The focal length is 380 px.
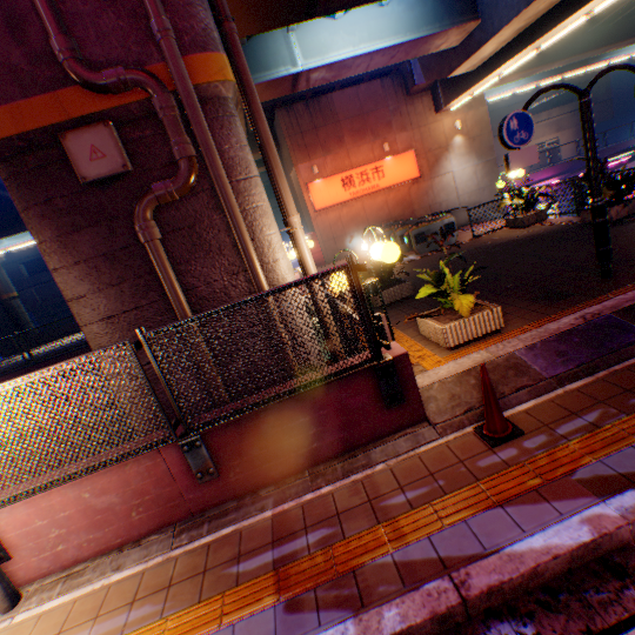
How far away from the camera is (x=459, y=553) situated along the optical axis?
2.90 meters

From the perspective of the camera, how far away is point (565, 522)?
9.24ft

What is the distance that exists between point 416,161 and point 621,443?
21828mm

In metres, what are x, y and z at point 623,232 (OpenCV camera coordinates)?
(7.67, -2.13, 9.01)

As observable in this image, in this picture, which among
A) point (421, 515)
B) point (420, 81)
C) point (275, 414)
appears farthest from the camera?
point (420, 81)

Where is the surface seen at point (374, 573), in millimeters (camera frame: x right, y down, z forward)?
(471, 2082, 2998)

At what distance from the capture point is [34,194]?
4.94 meters

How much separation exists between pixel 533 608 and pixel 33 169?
6.74 m

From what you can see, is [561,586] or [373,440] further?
[373,440]

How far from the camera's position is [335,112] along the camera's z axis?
21294mm

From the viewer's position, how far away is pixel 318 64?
13.7 meters

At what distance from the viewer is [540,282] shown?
7.58 m

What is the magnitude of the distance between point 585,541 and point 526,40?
17826mm

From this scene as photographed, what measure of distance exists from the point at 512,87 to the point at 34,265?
51.3 m

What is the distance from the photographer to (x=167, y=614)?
11.0 ft

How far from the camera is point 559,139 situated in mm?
48865

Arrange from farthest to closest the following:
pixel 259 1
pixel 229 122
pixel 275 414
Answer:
pixel 259 1, pixel 229 122, pixel 275 414

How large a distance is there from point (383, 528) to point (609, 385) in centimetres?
309

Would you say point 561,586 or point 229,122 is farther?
point 229,122

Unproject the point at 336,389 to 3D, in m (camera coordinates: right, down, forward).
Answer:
(0.24, 0.85, 4.39)

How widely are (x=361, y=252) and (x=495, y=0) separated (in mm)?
12747

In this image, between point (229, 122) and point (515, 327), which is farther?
point (515, 327)

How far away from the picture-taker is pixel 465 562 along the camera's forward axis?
111 inches
